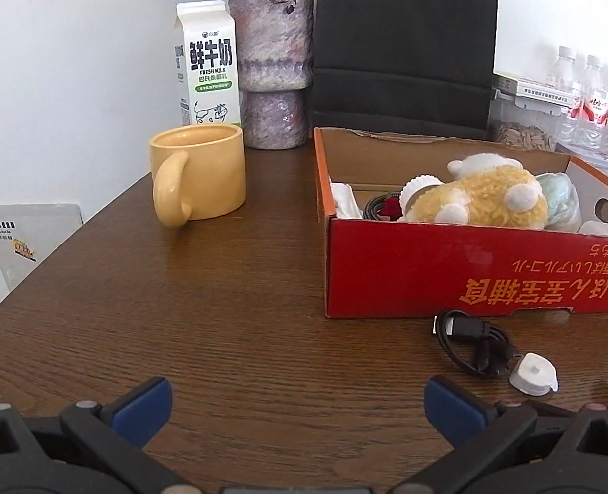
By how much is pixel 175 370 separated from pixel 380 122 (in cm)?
46.0

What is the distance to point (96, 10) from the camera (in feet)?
1.998

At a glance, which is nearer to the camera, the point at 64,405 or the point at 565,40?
the point at 64,405

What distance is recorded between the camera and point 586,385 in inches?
7.59

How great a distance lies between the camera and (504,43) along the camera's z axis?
546 millimetres

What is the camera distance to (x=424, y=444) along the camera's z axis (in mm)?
169

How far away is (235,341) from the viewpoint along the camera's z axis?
235mm

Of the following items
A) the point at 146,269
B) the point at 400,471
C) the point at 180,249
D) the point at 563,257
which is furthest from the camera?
the point at 180,249

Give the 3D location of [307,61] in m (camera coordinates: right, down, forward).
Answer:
(0.006, -0.273, 0.539)

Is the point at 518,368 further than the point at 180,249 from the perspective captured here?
No

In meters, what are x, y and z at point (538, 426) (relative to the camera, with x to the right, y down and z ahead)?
(0.059, 0.043, 0.079)

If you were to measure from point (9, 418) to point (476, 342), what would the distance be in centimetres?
23.7

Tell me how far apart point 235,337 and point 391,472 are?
125 millimetres

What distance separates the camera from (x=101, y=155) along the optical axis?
765 mm

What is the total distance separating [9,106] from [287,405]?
99.1 cm

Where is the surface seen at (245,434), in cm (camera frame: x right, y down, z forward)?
(-2.8, 9.1, 17.6)

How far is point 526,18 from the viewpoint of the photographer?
0.515 metres

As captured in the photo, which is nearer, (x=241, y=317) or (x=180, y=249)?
(x=241, y=317)

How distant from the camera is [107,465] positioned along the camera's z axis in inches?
2.41

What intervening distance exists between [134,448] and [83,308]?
23.1cm

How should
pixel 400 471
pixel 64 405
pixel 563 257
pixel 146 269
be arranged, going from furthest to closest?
pixel 146 269 > pixel 563 257 > pixel 64 405 > pixel 400 471

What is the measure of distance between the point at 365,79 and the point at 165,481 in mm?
558

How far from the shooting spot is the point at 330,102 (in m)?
0.551
